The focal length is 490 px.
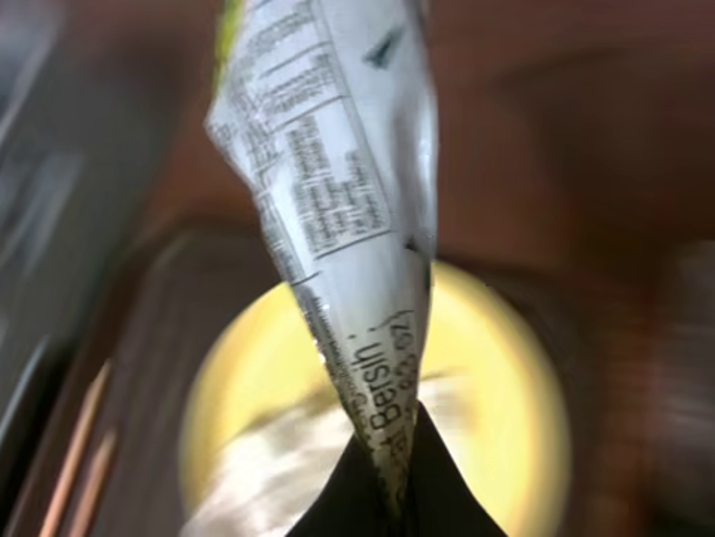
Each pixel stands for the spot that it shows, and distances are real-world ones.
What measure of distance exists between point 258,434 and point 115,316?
12.8 cm

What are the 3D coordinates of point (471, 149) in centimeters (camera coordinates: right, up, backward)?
(7.1, 7.3, -29.5)

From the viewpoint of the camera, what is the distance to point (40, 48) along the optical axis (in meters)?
0.26

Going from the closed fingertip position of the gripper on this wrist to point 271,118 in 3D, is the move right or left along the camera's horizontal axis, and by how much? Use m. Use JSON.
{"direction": "left", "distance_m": 0.020}

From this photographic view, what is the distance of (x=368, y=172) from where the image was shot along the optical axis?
7.9 cm

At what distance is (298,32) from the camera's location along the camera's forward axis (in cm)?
8.4

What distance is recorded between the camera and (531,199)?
278 millimetres

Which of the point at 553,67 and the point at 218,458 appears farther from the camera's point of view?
the point at 553,67

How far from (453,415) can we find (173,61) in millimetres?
321

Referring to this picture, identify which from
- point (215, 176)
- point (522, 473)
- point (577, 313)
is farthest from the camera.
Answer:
point (215, 176)

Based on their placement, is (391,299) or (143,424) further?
(143,424)

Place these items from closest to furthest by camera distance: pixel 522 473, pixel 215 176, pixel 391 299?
pixel 391 299 < pixel 522 473 < pixel 215 176

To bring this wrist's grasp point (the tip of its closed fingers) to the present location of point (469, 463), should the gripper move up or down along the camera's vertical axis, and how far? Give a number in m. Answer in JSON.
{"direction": "down", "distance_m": 0.062}

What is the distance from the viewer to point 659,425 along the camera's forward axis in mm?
231

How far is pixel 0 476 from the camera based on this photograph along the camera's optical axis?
28.5 cm

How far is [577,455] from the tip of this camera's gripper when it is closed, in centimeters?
18.7

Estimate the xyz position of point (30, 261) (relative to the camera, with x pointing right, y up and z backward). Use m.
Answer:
(-0.180, 0.004, -0.276)

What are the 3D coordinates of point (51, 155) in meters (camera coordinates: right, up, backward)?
(-0.168, 0.062, -0.275)

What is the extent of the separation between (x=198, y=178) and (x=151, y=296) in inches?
3.34

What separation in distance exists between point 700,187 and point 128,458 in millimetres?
364

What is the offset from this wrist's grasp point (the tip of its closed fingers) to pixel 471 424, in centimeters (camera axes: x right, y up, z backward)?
(5.3, -4.5, -14.8)

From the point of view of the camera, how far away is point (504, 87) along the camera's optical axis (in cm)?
30.0

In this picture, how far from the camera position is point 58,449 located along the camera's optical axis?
11.72 inches

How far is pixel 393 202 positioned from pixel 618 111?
263mm

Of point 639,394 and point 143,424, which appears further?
point 143,424

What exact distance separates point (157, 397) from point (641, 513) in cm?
27.0

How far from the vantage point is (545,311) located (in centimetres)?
25.9
